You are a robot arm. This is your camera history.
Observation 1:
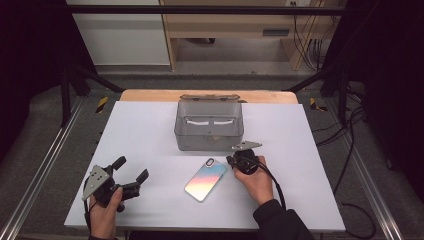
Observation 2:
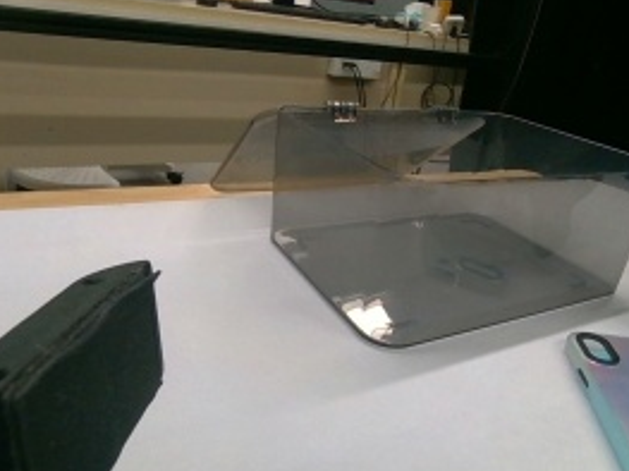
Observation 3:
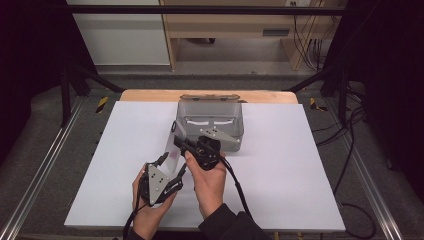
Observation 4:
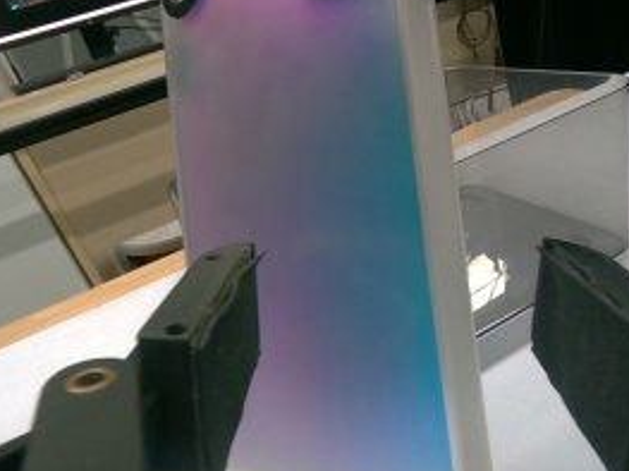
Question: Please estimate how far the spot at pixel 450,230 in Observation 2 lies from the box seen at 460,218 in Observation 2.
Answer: approx. 0.8 centimetres

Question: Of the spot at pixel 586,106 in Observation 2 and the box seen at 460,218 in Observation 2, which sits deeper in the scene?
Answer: the spot at pixel 586,106 in Observation 2

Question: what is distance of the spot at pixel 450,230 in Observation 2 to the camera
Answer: approx. 26.4 centimetres

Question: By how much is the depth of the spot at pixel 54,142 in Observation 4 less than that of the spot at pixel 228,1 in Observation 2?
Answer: 37.5 centimetres

